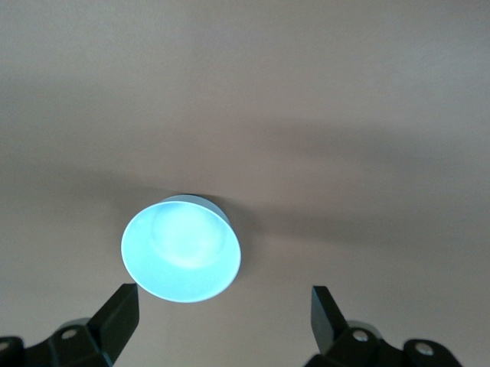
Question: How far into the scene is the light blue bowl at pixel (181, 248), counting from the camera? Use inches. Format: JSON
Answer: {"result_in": 13.5}

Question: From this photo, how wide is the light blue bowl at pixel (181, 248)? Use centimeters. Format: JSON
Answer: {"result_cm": 11.4}

